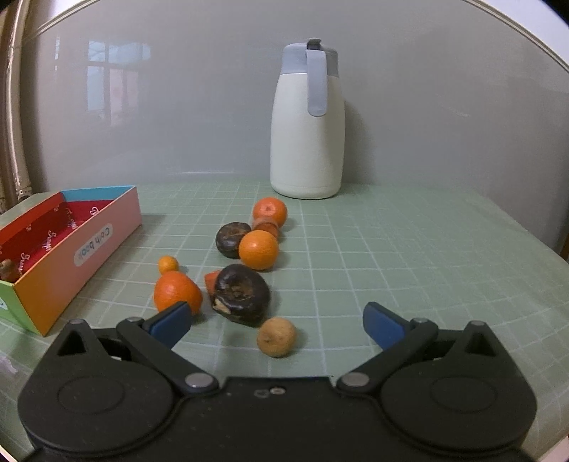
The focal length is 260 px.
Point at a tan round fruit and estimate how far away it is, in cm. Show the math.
Pixel: (276, 336)
Edge pixels: (258, 330), (295, 344)
Span in pixels = sqrt((295 - 258)^2 + (344 - 330)^2) = 40 px
Real span ≈ 2.5 cm
Depth = focal length * real span / span in pixels = 260 * 2.5 / 40 = 16.2 cm
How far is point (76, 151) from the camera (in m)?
0.503
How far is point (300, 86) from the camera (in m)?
0.338
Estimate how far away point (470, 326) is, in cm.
7.3
